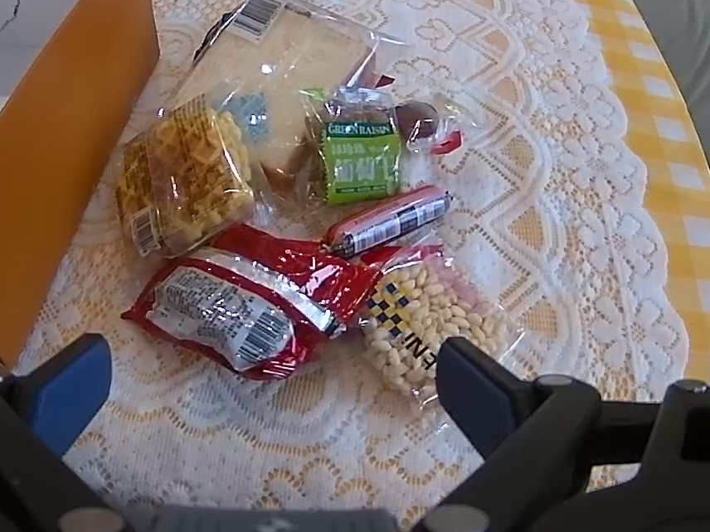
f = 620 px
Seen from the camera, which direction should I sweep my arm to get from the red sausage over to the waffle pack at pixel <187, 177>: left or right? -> Left
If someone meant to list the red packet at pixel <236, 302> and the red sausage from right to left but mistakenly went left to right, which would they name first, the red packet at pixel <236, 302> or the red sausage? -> The red packet
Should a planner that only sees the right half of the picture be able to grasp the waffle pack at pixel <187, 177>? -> No
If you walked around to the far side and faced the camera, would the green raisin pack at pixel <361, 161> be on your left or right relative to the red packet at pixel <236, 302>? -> Left
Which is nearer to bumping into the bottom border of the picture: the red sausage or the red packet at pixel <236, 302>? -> The red packet
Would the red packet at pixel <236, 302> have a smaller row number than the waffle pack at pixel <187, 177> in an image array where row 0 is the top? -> No
